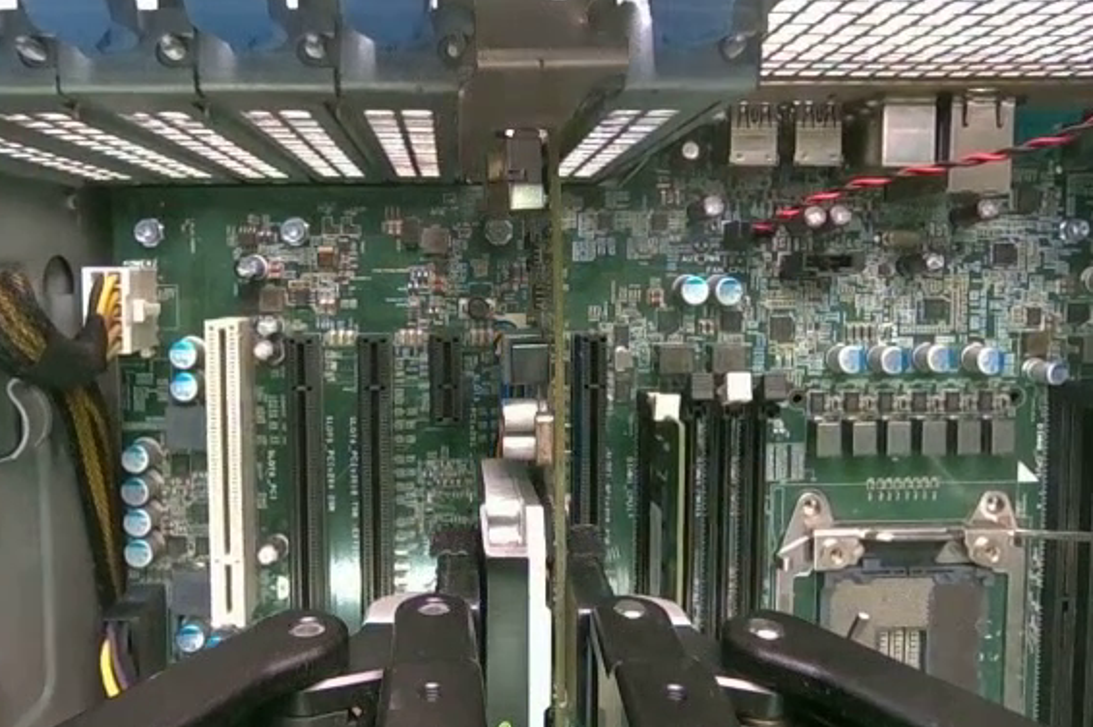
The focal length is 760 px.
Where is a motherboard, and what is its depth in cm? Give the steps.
Pixel: (811, 374)
Endpoints: (123, 378), (1048, 432)
Size in the image = sqrt((1048 - 123)^2 + (432 - 378)^2) = 927 px
Physical size: about 27.3 cm
Distance from the camera = focal length * physical size / size in the image = 760 * 27.3 / 927 = 22.4 cm
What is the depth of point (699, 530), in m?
0.224
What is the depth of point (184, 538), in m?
0.220
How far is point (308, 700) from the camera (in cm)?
9.2
